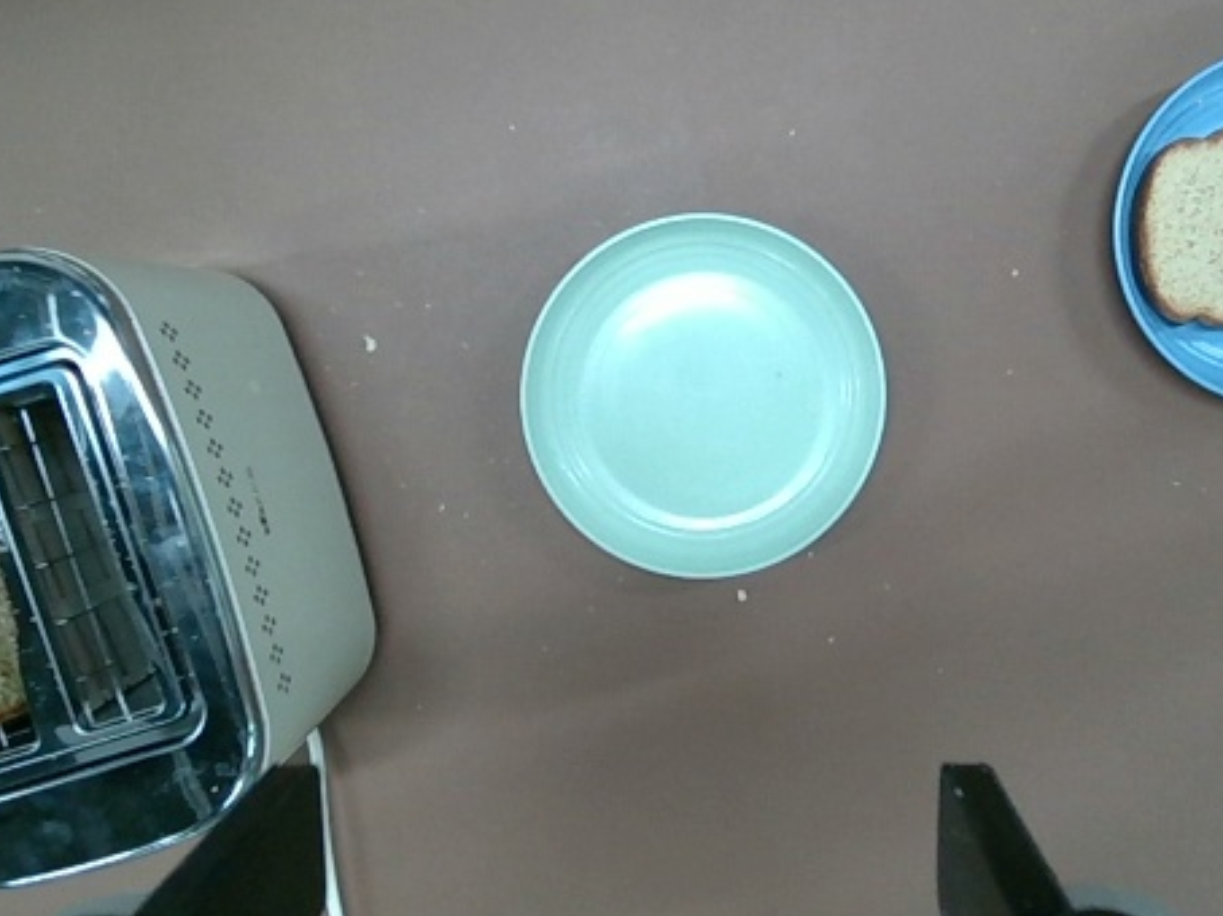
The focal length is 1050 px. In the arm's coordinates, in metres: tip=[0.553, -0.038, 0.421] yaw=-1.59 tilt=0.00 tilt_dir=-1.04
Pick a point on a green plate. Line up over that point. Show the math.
Green plate: at (701, 391)
Where the gripper would land: (681, 437)
Error right in the image ≈ 0.012 m
Error up in the image ≈ 0.025 m
Image right, in the arm's axes = (cos(yaw), sin(yaw)) = (cos(-1.59), sin(-1.59)) = (-0.019, -1.000)
Image up, in the arm's axes = (-sin(yaw), cos(yaw)) = (1.000, -0.019)
Move = error right * image right + error up * image up = 0.012 * (-0.019, -1.000) + 0.025 * (1.000, -0.019) = (0.025, -0.012) m
Target = tip + move = (0.553, -0.038) + (0.025, -0.012) = (0.578, -0.050) m
Length of the move = sqrt(0.025^2 + (-0.012)^2) = 0.028 m
Lined up before the move (within 0.02 m)? 0.028 >= 0.02, so no
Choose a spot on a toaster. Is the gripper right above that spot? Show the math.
Toaster: at (119, 421)
Where the gripper would land: (681, 437)
Error right in the image ≈ -0.217 m
Error up in the image ≈ 0.034 m
Image right, in the arm's axes = (cos(yaw), sin(yaw)) = (cos(-1.59), sin(-1.59)) = (-0.019, -1.000)
Image up, in the arm's axes = (-sin(yaw), cos(yaw)) = (1.000, -0.019)
Move = error right * image right + error up * image up = -0.217 * (-0.019, -1.000) + 0.034 * (1.000, -0.019) = (0.038, 0.216) m
Target = tip + move = (0.553, -0.038) + (0.038, 0.216) = (0.591, 0.178) m
Length of the move = sqrt(0.038^2 + 0.216^2) = 0.219 m
Lined up (within 0.02 m)? 0.219 >= 0.02, so no
